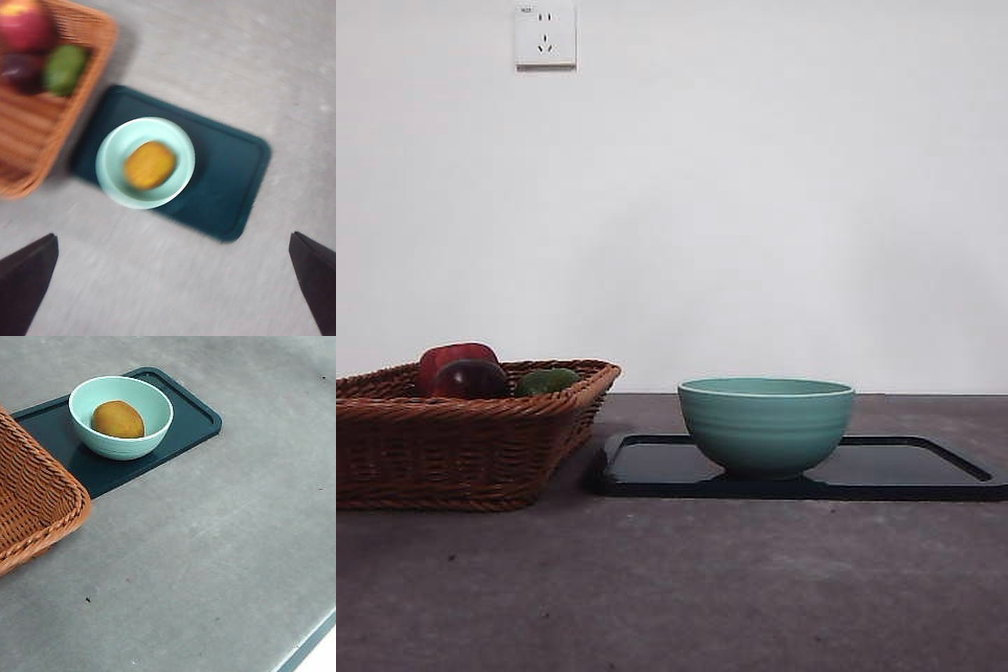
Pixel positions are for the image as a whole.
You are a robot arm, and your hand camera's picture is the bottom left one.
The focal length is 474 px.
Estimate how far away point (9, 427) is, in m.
0.48
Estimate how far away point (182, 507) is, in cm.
53.4
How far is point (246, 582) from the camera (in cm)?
47.7
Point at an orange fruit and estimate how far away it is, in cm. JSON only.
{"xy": [118, 418], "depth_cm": 54.5}
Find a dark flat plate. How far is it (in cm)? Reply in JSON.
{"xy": [184, 418], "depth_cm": 64.0}
